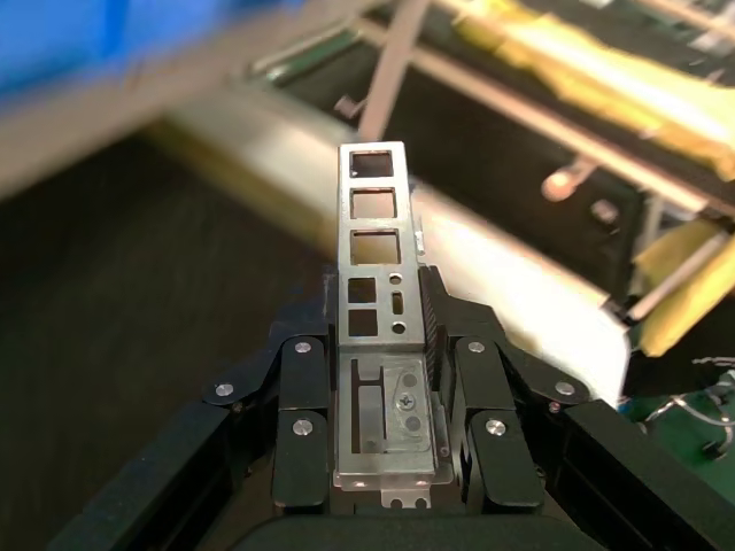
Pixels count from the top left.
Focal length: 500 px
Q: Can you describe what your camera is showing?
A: A black two-fingered gripper has a silver metal bracket with cutouts between its fingers, with a blurry background of metal bars, dark areas, and yellow and blue material.
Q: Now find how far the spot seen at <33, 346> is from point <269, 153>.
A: 27.9 centimetres
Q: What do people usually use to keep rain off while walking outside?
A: An umbrella
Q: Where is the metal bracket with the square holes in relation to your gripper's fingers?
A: Between the two fingers
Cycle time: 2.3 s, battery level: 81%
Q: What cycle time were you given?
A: 2.3 s
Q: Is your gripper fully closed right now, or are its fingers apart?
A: The fingers are apart, with a metal part between them.
